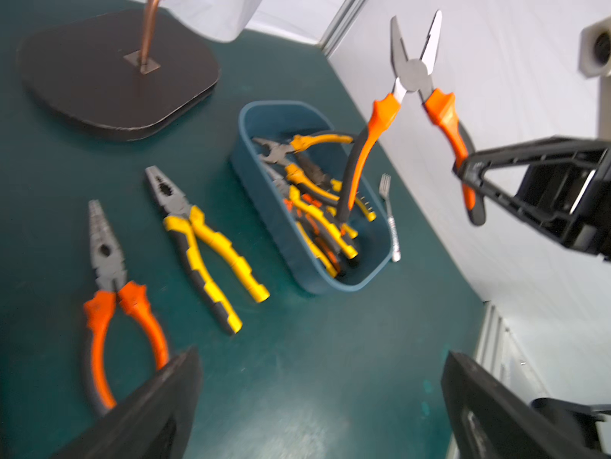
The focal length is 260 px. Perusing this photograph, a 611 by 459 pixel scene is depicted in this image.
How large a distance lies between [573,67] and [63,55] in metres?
0.699

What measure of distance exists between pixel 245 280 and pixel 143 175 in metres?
0.145

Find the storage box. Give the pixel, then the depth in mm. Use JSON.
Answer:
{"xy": [262, 186], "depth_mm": 299}

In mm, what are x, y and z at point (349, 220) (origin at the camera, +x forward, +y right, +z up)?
(398, 70, 14)

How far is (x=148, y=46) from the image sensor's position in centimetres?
28.7

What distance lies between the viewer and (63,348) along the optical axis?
0.648 ft

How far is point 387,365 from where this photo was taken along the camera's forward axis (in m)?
0.350

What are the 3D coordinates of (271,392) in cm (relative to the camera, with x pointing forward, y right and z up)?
(25.8, -3.2, -14.8)

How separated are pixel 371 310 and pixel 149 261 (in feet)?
0.935

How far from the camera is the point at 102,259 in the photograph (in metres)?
0.215

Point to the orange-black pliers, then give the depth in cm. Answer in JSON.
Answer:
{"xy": [412, 76], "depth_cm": 17.7}

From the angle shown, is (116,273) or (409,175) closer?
(116,273)

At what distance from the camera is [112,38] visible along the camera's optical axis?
0.295 m

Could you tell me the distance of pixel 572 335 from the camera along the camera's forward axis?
0.516m

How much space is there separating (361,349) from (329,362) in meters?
0.056

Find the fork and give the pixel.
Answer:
(391, 214)

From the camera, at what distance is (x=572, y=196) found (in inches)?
6.22

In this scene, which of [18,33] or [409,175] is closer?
[18,33]

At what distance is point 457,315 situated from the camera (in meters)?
0.496

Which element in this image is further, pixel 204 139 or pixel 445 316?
pixel 445 316
